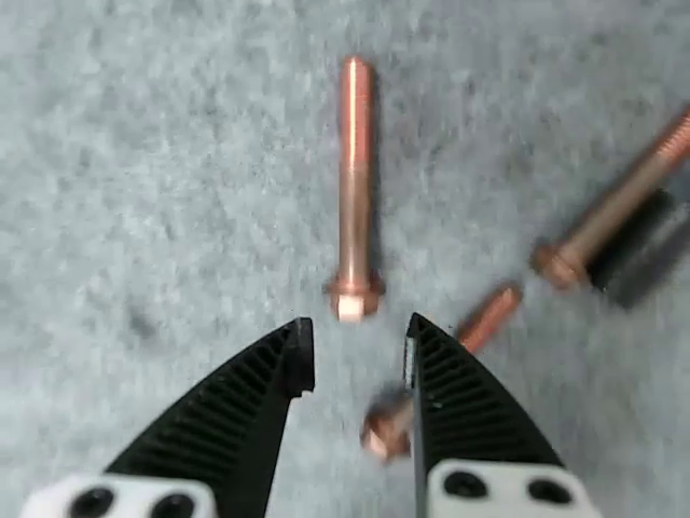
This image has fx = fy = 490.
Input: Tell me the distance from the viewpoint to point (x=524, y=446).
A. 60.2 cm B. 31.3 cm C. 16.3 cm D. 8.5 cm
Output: D.
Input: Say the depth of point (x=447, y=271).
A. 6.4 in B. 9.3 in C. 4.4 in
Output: A.
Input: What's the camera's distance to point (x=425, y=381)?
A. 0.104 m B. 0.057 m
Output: A.
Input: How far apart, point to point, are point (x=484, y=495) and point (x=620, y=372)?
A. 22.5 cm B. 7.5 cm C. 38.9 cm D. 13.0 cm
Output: D.
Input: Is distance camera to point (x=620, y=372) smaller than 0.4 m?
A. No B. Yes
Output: B.
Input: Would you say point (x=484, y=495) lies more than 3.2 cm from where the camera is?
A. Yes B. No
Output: A.
